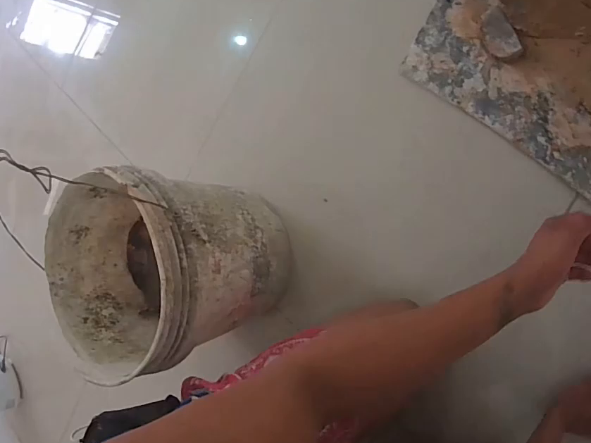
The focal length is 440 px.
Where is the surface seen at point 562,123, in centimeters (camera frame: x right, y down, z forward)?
(38.3, -12.7, 51.8)

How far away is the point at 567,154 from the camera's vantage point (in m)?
0.519

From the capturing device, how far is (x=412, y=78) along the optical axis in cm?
62.6

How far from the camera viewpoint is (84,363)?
548mm

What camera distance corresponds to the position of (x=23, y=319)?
1350mm

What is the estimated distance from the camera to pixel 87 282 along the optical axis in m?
0.661

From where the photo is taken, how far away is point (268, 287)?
69.1 cm

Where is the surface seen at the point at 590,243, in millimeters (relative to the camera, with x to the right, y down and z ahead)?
(333, 30, 404)

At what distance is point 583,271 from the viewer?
1.396 ft

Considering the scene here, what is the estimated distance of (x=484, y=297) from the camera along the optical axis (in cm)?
38.1

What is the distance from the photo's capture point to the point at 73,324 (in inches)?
23.70
